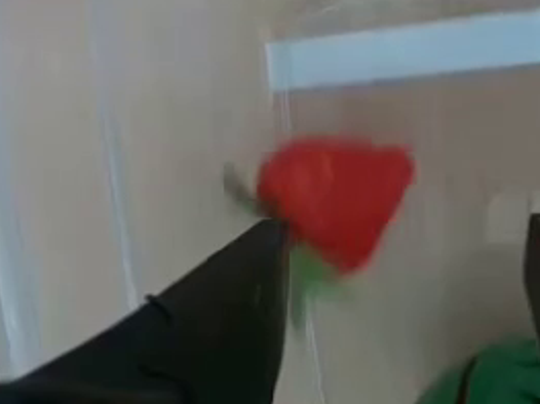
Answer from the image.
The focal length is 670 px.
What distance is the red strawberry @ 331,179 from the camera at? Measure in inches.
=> About 6.2 in
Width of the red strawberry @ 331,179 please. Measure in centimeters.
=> About 3.3 cm
